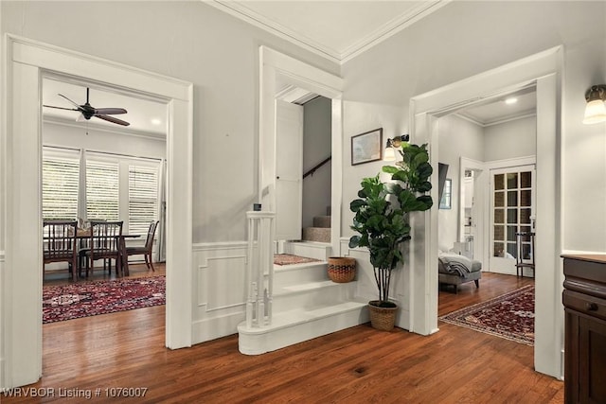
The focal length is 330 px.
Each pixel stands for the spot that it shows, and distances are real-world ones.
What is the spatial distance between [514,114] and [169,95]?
621cm

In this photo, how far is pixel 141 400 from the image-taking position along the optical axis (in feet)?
6.37

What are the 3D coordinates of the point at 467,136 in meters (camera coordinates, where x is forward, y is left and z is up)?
(6.38, -3.21, 1.28)

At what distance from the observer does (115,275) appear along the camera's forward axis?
5883 mm

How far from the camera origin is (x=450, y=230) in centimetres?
618

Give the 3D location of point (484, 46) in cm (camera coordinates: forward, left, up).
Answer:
(272, -151, 129)

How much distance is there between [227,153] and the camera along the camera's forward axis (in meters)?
3.04

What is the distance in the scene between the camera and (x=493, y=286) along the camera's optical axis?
5.19 m

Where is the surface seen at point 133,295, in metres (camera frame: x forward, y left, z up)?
(4.45, 2.30, -1.28)

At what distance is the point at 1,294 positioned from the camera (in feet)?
6.67

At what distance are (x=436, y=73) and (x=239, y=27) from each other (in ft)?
6.33

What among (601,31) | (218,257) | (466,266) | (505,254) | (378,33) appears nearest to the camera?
(601,31)

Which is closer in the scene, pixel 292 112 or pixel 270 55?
pixel 270 55

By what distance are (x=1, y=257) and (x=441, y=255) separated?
15.9 feet

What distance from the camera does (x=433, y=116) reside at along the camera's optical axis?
3.14m

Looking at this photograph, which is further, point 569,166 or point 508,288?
point 508,288

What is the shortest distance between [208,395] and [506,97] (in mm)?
3110

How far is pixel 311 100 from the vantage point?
18.7 ft

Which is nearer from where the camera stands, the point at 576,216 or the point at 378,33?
the point at 576,216

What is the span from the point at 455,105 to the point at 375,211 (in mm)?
1181

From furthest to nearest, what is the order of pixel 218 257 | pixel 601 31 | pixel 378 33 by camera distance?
1. pixel 378 33
2. pixel 218 257
3. pixel 601 31

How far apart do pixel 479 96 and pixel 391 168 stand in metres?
0.92

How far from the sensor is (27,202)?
2.13 m
